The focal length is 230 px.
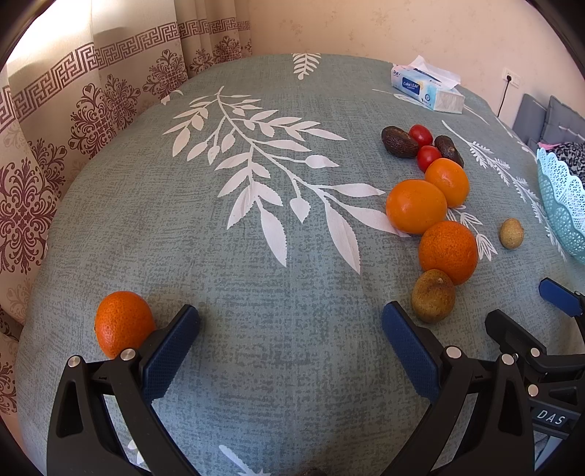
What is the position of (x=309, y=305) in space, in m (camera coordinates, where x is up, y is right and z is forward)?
(-0.033, 0.010, 0.114)

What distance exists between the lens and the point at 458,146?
0.696ft

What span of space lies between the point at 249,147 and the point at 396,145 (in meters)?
0.140

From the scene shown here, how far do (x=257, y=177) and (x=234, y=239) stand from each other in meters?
0.061

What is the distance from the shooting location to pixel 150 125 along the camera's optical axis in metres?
0.244

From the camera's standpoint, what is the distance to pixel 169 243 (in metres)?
0.140

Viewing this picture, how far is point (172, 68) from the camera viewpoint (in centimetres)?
35.4

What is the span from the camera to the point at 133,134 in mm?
229

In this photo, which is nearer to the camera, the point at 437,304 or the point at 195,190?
the point at 437,304

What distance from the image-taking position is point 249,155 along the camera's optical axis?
195 mm

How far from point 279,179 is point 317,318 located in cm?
11.0

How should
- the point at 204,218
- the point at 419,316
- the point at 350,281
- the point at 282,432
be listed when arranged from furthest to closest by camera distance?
the point at 204,218 > the point at 350,281 > the point at 419,316 > the point at 282,432

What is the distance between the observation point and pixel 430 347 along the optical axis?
0.066 metres

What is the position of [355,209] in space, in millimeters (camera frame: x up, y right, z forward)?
(23, 46, 154)

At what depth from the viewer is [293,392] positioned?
0.290 feet

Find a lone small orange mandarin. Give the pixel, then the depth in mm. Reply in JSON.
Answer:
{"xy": [124, 323], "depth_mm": 78}

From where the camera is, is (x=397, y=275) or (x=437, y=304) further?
(x=397, y=275)

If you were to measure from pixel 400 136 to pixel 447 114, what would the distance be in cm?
22.2
